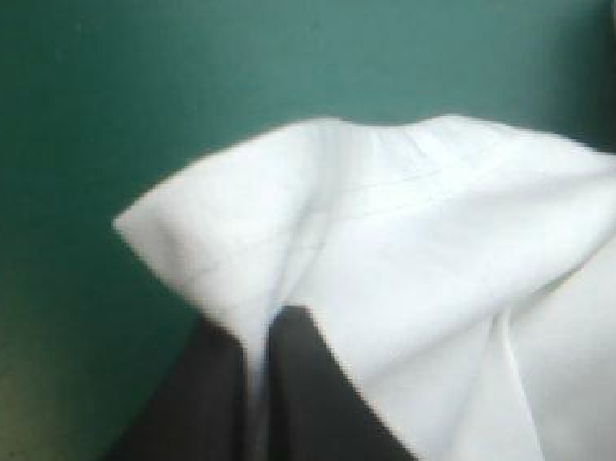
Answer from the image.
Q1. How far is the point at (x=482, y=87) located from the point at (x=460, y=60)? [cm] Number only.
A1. 1.2

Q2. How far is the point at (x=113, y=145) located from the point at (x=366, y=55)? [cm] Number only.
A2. 9.5

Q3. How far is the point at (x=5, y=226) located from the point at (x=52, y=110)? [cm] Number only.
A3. 4.4

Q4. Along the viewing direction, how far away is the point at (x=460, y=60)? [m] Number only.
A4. 0.280

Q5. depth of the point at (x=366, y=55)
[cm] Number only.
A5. 27.9

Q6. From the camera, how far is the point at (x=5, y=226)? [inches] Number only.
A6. 10.8

